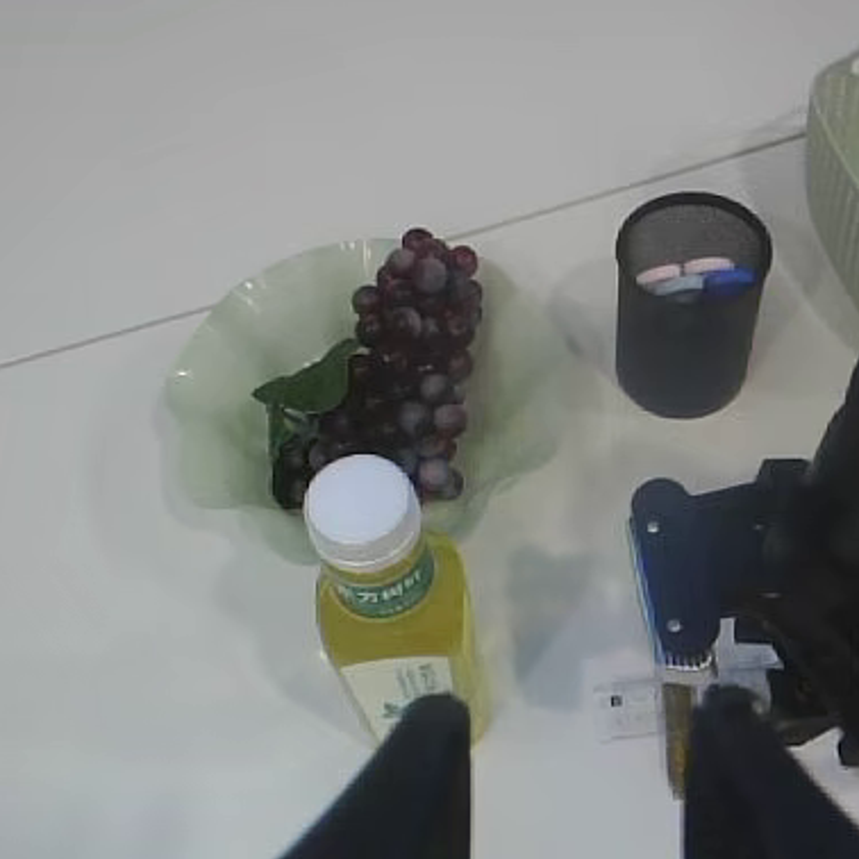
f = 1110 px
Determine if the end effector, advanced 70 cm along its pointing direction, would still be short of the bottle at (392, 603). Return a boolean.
false
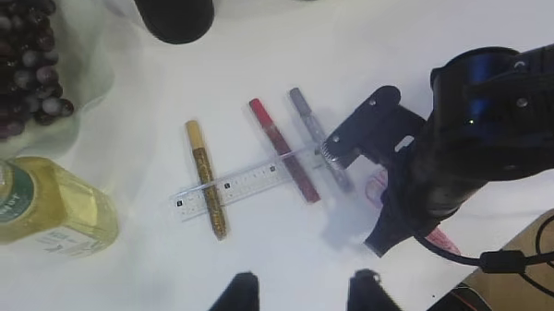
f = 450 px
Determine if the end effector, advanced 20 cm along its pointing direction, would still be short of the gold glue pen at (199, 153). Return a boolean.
true
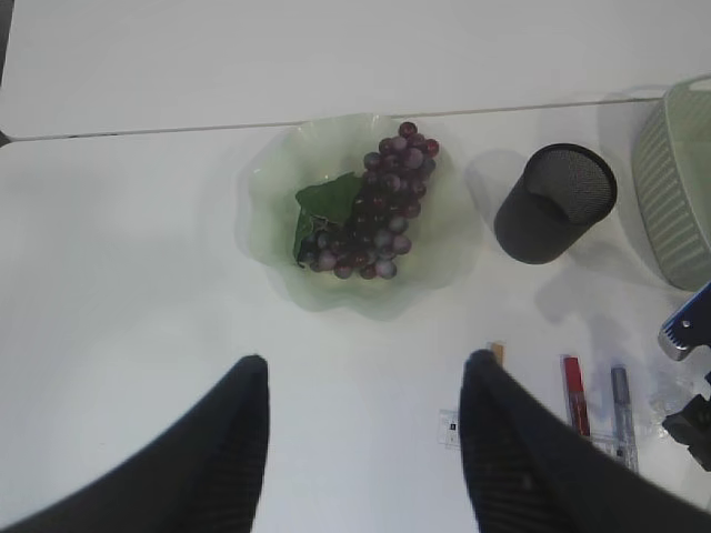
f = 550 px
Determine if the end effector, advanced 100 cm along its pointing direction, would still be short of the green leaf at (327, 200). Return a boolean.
false
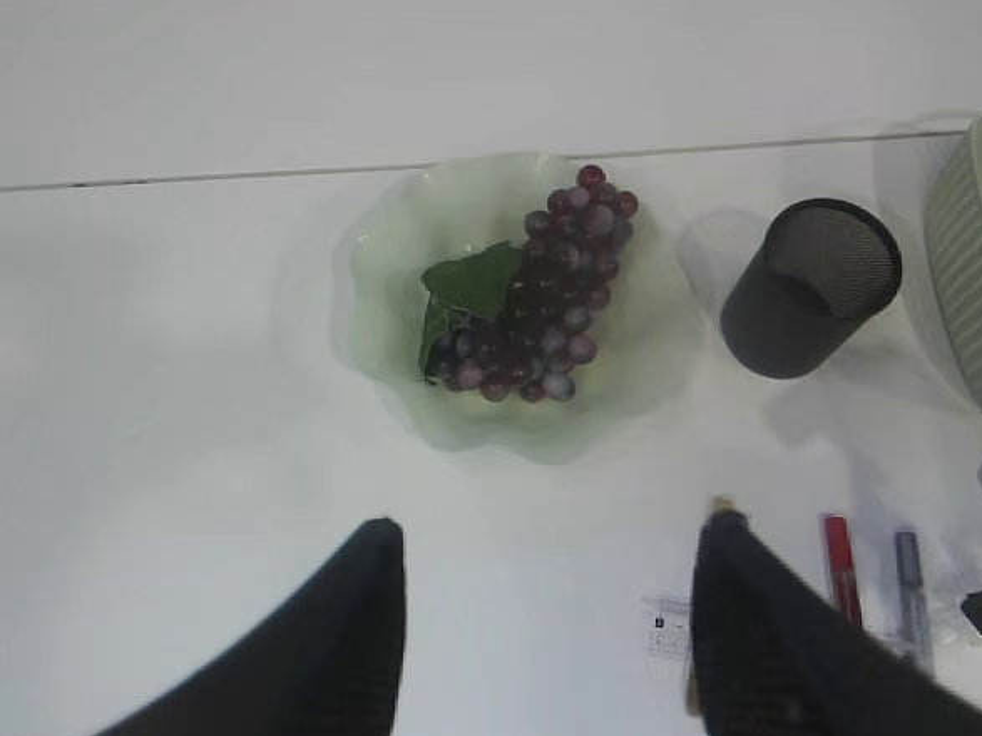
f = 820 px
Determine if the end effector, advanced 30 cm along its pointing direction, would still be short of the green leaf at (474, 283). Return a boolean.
true
